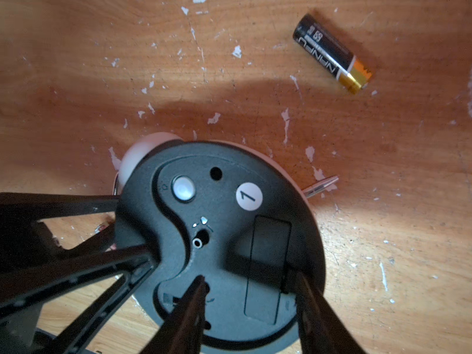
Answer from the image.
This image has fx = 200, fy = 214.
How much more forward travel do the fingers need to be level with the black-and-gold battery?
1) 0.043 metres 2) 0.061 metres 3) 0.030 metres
2)
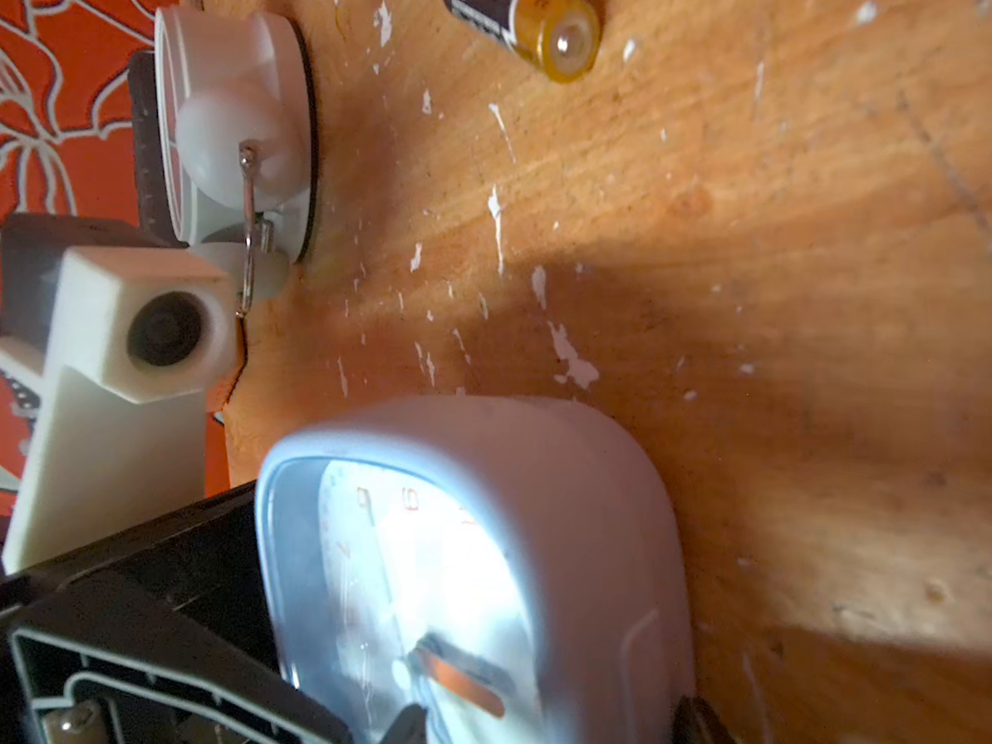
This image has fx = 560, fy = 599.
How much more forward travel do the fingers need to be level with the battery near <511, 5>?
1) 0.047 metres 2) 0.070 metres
2)
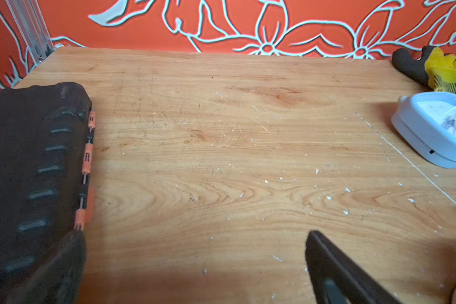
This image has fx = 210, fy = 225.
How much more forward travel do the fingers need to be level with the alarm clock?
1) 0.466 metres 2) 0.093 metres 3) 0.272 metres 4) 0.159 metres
4)
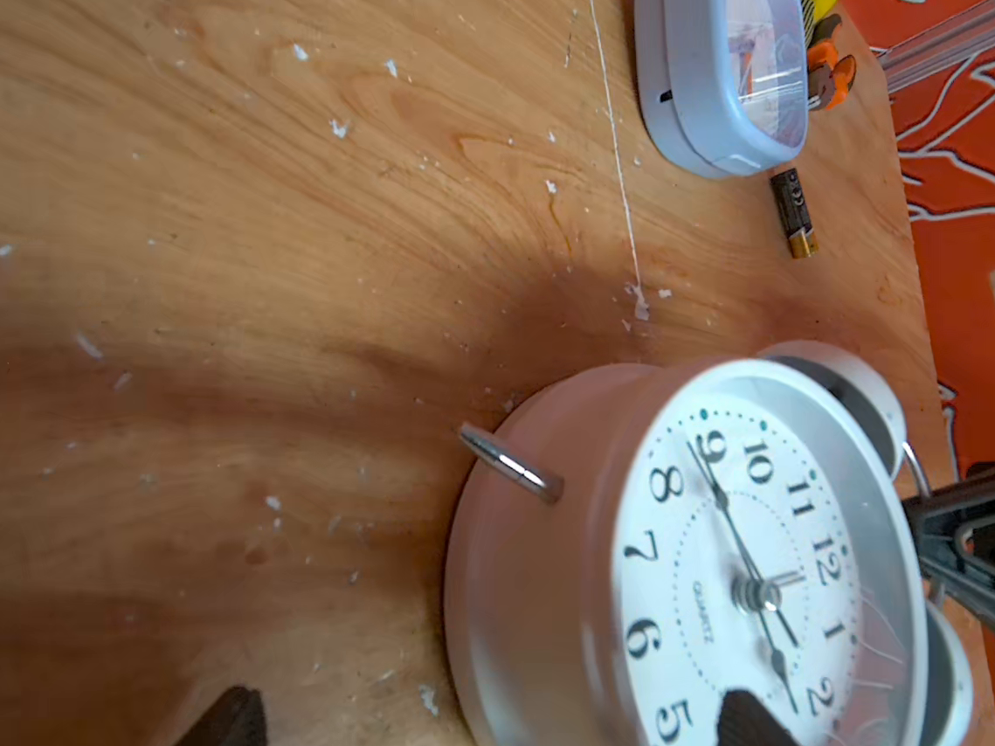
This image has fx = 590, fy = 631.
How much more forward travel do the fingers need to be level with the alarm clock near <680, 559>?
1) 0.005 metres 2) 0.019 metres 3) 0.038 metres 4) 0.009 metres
3)
